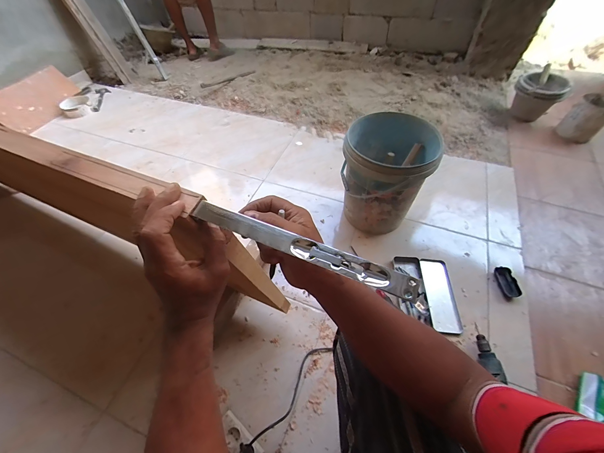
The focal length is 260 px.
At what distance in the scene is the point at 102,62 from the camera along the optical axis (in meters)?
1.929

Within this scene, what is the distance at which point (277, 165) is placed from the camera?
1.299 metres

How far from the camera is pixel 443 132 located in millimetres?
1513

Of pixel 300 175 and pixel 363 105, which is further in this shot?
pixel 363 105

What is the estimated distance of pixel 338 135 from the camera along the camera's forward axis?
1477 millimetres

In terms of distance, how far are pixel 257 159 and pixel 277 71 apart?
3.109 ft

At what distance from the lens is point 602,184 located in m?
1.298

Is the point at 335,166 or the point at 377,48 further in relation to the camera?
the point at 377,48

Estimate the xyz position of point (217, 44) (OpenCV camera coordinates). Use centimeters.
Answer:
(-68.0, -146.9, 209.9)

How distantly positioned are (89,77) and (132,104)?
1.879ft

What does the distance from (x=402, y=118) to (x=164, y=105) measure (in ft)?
5.022

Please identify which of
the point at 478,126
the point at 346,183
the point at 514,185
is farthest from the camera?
the point at 478,126

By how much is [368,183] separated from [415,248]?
1.156ft

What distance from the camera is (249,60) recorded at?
206.5 cm

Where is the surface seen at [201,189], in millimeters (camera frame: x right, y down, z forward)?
(-459, -171, 1192)

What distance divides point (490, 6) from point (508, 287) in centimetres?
192.6

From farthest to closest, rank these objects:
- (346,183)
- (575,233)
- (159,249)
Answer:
(575,233) > (346,183) > (159,249)

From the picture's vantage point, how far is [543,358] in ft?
2.704

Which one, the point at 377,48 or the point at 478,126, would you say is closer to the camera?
the point at 478,126

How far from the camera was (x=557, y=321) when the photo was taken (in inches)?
35.23

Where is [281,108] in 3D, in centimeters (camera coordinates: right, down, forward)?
(-13.2, -75.7, 166.3)

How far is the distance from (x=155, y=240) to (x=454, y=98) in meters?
2.006

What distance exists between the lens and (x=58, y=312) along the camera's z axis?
0.874 meters
